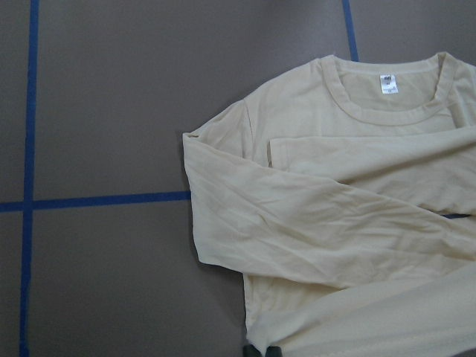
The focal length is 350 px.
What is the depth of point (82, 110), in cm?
40.0
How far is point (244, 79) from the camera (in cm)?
43.0
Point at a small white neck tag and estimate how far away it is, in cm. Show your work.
Location: (387, 79)
Edge pixels: (387, 74), (390, 93)
Size in pixels = √((390 - 387)² + (93 - 74)²) = 19 px
Physical size ≈ 2.6 cm
Distance = focal length × physical size / size in pixels = 350 × 2.6 / 19 = 47.9 cm
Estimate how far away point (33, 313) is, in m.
0.353
